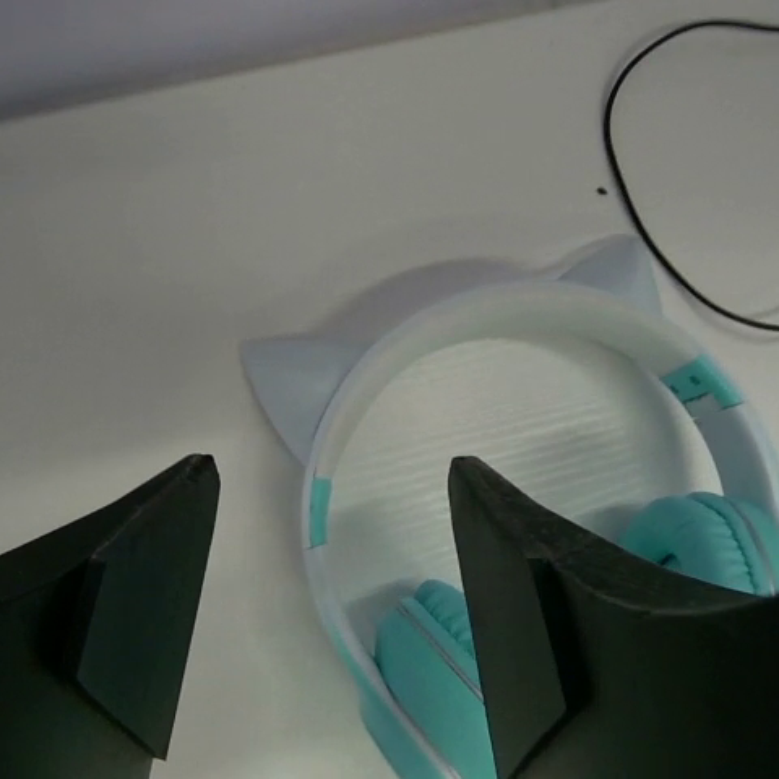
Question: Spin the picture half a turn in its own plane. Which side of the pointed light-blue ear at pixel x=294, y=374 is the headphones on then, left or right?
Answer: Left.

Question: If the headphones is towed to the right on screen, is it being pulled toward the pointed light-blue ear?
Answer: No.

